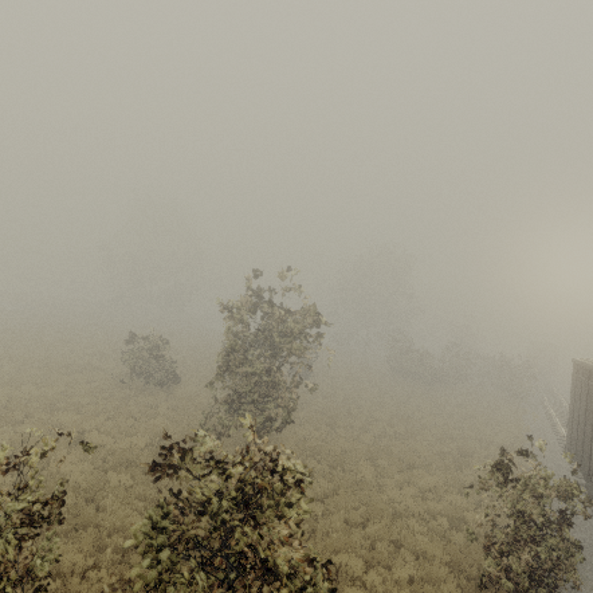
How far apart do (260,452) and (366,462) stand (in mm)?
10773

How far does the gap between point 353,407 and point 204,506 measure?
20512 millimetres

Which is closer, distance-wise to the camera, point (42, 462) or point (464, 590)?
point (464, 590)

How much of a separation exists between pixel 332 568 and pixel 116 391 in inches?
594

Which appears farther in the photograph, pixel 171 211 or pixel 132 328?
pixel 171 211

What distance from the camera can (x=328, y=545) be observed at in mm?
10817

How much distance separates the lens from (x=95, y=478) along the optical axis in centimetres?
1264

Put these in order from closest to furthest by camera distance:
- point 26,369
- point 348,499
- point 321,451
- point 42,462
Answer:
point 42,462
point 348,499
point 321,451
point 26,369

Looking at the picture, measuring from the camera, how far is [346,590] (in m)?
9.17

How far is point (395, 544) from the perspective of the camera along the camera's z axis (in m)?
12.2

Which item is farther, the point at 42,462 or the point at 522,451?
the point at 42,462

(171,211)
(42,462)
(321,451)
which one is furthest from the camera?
(171,211)

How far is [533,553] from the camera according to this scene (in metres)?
9.05

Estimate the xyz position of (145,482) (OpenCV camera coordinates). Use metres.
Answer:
(-4.33, 5.24, 12.67)

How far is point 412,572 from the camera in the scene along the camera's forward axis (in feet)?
34.3

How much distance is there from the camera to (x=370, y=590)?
33.9 feet

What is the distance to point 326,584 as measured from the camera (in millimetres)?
7054

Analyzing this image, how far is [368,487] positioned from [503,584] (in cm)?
569

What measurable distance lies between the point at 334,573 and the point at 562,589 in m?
5.27

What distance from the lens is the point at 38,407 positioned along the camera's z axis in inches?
671

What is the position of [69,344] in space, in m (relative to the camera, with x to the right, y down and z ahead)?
(-16.12, 3.29, 30.19)

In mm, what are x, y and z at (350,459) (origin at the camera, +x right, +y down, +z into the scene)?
(2047, 6182, 17342)
